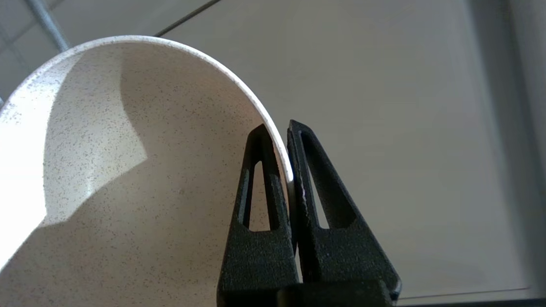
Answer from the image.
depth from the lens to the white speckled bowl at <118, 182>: 16.6 cm
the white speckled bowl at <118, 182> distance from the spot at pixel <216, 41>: 14.0 cm
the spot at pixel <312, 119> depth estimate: 26.2 cm
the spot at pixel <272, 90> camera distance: 25.9 cm
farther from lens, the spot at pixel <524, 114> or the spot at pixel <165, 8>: the spot at pixel <165, 8>
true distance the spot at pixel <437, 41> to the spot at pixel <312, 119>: 10.2 cm
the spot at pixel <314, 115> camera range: 26.0 cm
